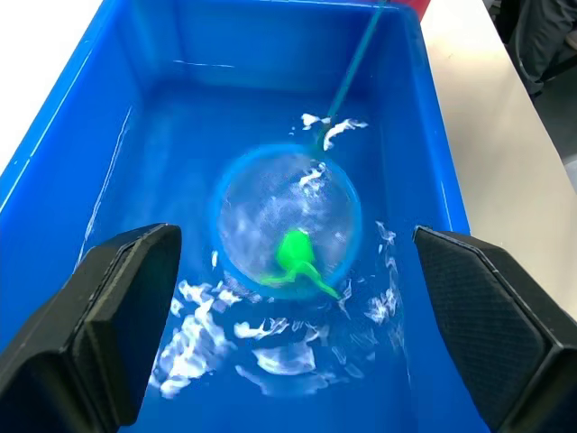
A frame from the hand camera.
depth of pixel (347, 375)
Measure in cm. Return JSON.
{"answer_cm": 15.3}
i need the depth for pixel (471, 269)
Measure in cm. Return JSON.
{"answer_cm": 7.0}
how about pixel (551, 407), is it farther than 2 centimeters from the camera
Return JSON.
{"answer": true}
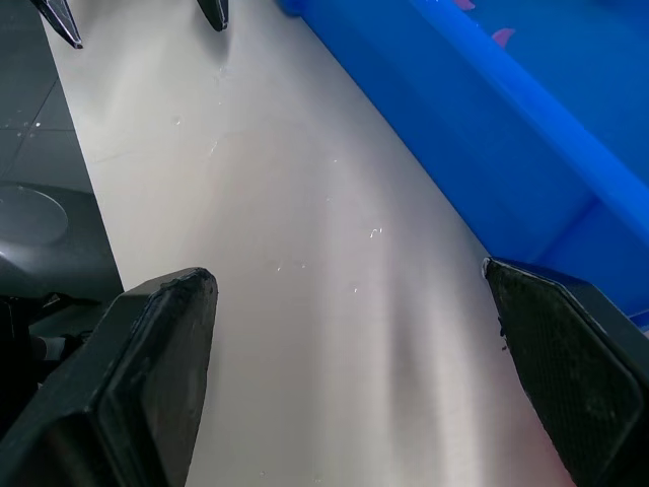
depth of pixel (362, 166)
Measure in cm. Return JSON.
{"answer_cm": 18.2}
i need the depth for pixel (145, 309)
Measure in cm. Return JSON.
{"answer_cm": 6.6}
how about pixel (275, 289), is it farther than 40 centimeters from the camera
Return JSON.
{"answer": false}
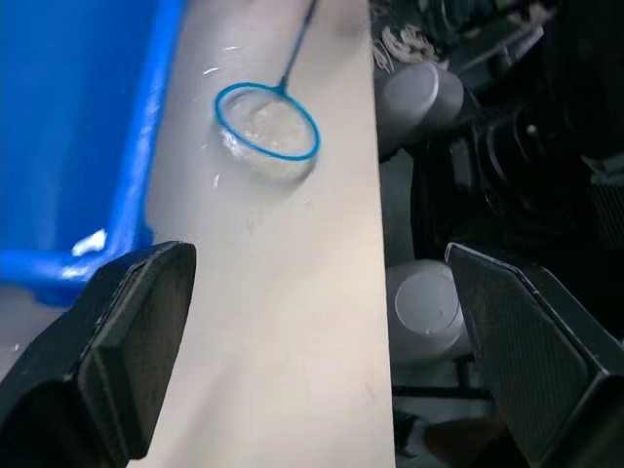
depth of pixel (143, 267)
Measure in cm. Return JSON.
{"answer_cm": 7.1}
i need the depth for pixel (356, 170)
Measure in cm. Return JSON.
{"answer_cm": 23.8}
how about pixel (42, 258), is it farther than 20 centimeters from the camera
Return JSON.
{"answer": false}
